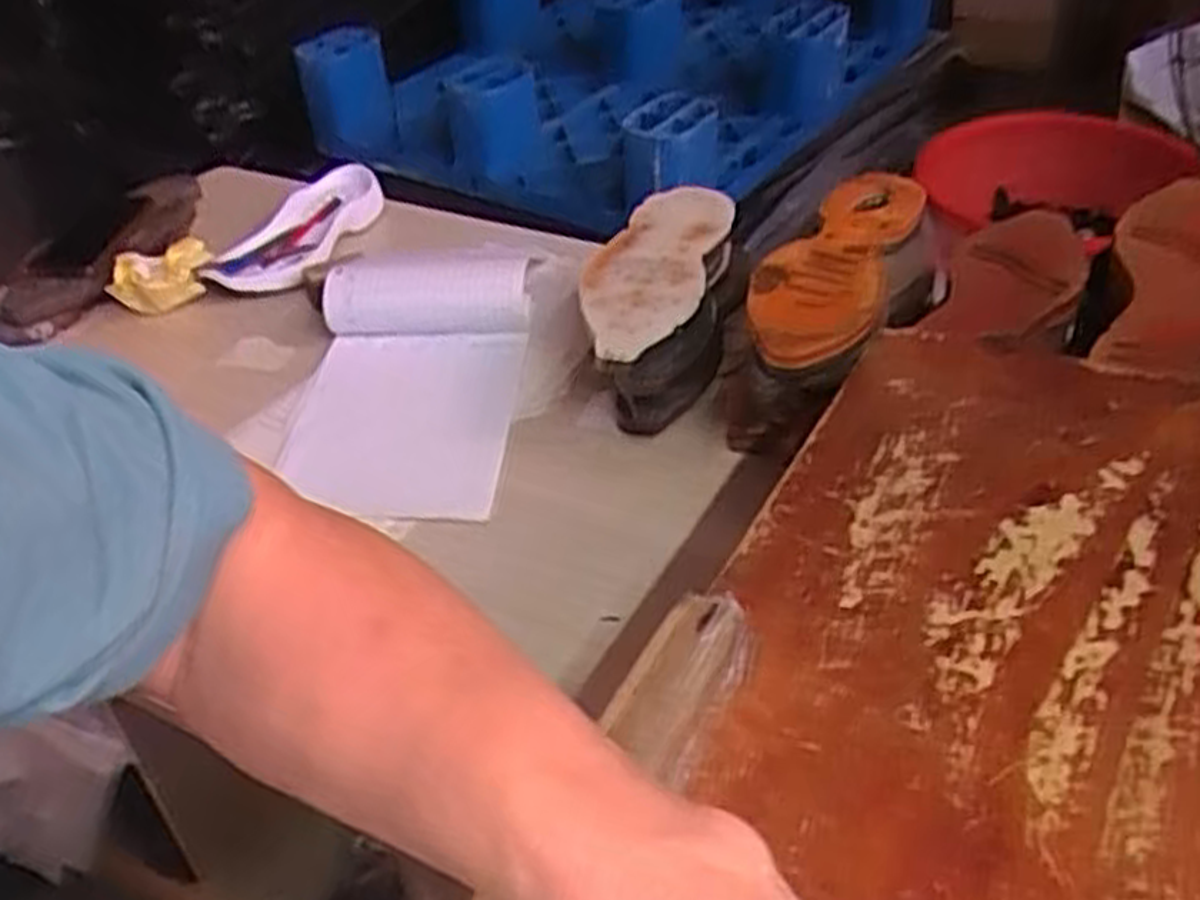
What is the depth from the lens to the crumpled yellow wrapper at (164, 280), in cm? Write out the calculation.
Edges: (105, 287), (209, 260)
True size across the line of sight ~ 11.4 cm
Apparent size = sqrt((209 - 105)**2 + (287 - 260)**2) = 107 px
Focal length ~ 1090 px
Depth = focal length * true size / apparent size = 1090 * 11.4 / 107 = 116.1 cm
